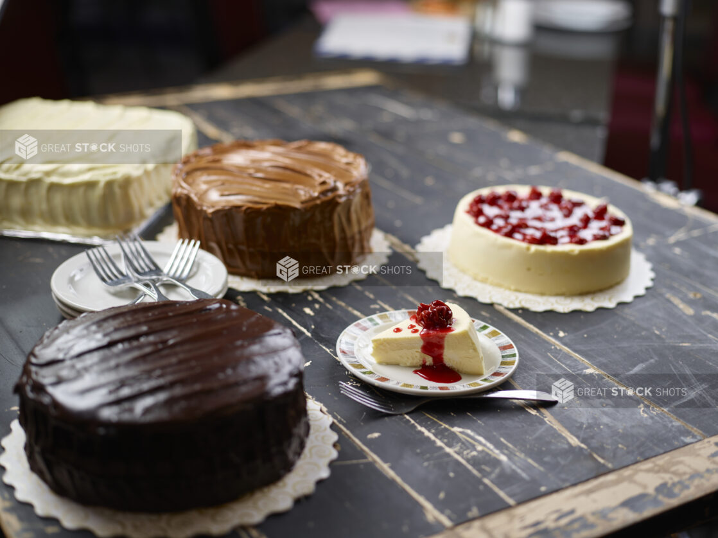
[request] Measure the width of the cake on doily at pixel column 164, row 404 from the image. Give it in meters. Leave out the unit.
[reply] 0.23
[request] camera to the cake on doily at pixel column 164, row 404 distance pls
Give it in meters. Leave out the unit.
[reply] 0.96
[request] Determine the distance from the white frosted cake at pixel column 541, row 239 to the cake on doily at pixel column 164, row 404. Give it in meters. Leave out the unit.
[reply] 0.50
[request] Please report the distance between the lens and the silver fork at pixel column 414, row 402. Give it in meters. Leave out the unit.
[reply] 1.08
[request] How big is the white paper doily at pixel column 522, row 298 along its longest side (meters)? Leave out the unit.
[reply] 0.25
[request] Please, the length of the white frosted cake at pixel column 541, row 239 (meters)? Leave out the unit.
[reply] 0.20
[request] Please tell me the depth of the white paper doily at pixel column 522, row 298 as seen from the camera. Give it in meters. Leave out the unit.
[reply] 1.28
